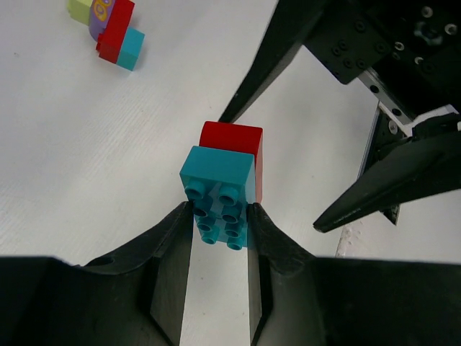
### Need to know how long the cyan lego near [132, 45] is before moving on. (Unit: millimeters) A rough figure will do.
42 millimetres

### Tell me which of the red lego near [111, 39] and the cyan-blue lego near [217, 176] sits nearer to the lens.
the cyan-blue lego

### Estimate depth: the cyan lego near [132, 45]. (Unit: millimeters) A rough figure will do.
299 millimetres

